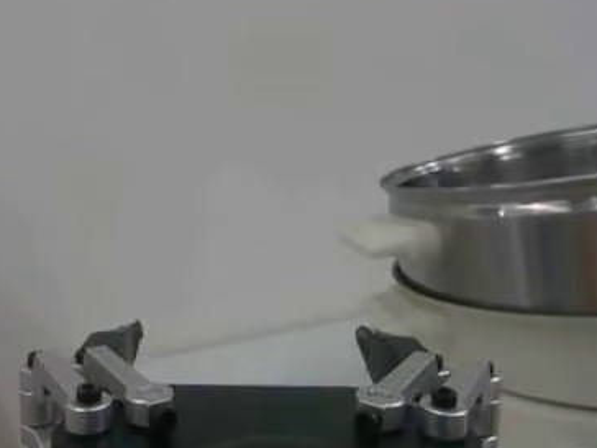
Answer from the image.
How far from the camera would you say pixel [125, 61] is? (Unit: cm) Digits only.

69.2

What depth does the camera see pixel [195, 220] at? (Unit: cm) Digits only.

74.2

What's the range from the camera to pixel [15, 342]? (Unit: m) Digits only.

0.746

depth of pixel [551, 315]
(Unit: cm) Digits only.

31.3

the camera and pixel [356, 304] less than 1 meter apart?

Yes

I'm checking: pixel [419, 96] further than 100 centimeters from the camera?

No

